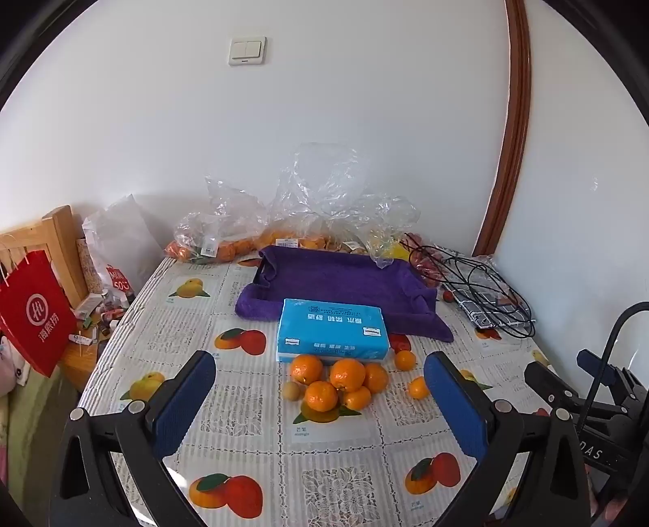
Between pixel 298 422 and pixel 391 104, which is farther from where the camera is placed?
pixel 391 104

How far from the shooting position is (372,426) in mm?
260

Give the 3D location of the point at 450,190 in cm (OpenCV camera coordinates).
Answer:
(38.5, -23.0, 67.8)

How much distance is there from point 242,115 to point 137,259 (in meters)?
0.453

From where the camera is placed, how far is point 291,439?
0.235 metres

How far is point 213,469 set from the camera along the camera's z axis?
0.183 meters

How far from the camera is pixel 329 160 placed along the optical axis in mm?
497

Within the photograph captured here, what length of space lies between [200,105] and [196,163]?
161 millimetres

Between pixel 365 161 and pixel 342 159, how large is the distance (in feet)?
0.164

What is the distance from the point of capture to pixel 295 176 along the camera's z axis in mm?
424

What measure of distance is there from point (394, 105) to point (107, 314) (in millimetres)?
992

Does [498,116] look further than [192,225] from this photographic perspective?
Yes

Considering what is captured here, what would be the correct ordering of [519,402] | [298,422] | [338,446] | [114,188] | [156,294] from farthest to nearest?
[114,188]
[156,294]
[519,402]
[298,422]
[338,446]

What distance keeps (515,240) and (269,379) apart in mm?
789

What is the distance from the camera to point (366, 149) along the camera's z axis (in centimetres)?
60.4

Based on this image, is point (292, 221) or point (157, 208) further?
point (157, 208)

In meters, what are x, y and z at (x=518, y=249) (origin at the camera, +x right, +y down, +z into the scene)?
(0.607, -0.055, 0.609)

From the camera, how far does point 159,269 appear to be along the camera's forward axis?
0.492m

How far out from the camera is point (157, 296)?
41.6 centimetres

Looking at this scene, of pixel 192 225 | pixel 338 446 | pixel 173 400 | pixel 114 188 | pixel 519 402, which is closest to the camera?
pixel 173 400

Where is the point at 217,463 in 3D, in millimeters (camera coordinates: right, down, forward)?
(-119, 220, 190)

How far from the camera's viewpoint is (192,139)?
530 millimetres

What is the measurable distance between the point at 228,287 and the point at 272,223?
155 mm
